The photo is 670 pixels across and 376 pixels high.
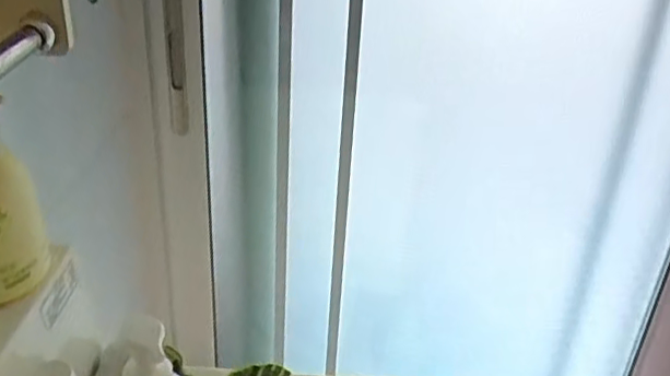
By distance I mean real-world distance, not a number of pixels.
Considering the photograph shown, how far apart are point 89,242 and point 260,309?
32.8cm

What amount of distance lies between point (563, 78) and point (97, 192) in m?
0.729

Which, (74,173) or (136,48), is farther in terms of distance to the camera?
(74,173)

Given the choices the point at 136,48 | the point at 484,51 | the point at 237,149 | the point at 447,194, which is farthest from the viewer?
the point at 447,194

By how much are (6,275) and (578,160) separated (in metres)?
1.020

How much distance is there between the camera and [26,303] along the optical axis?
558 mm

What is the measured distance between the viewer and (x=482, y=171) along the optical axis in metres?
1.150

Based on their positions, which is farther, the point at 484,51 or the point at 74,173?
the point at 74,173

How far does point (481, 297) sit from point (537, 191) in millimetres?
224

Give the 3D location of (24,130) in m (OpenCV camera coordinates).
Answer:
(-0.466, -0.086, 1.014)

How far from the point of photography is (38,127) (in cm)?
100.7

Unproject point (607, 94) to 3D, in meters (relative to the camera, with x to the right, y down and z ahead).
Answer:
(0.429, -0.148, 1.109)

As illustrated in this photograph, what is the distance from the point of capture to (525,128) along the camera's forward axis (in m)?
1.083

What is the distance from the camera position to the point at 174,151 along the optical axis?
1024 millimetres

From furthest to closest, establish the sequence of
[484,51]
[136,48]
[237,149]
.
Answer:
[237,149] → [136,48] → [484,51]

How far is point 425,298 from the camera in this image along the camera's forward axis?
1.306 meters

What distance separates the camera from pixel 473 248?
4.295 ft

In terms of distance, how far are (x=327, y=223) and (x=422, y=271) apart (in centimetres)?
19.6

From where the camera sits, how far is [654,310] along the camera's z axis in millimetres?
1169

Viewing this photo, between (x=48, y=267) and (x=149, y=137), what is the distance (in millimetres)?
433

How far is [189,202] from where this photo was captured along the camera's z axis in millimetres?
1091

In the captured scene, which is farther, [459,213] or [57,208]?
[459,213]

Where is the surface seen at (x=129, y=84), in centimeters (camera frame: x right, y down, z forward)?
(-28.3, -14.2, 93.6)
